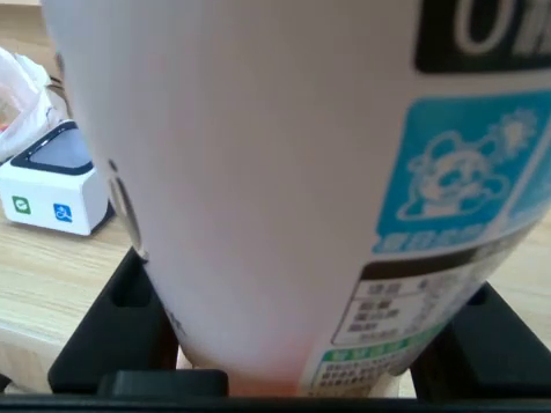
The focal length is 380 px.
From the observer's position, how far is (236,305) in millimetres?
60

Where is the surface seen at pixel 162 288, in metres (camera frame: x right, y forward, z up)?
(-0.021, 0.070, -0.015)

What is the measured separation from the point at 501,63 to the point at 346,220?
0.074ft

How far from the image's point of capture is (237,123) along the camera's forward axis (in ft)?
0.133

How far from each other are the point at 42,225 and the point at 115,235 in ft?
0.223

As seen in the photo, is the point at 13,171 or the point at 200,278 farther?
the point at 13,171

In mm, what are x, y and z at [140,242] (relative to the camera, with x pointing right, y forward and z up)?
(-23, 62, -6)

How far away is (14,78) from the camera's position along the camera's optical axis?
0.531 metres

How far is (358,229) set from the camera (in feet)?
0.157

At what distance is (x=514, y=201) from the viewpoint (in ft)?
0.164

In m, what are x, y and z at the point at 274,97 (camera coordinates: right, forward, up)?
(0.000, 0.038, 0.011)

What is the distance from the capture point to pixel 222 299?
60mm

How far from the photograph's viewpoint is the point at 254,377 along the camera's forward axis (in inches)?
3.00

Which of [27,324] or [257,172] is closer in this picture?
[257,172]

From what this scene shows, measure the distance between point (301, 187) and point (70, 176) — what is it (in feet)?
1.097

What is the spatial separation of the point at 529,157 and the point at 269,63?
0.107ft

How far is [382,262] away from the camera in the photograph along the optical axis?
0.052 m

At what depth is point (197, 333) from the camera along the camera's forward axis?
72 millimetres

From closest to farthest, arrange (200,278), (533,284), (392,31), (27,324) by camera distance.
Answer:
(392,31) < (200,278) < (27,324) < (533,284)

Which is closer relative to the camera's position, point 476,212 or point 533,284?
point 476,212

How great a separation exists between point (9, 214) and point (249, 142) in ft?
1.304

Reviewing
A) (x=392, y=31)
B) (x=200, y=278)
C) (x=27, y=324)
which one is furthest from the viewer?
(x=27, y=324)

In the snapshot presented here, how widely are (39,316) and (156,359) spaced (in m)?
0.257
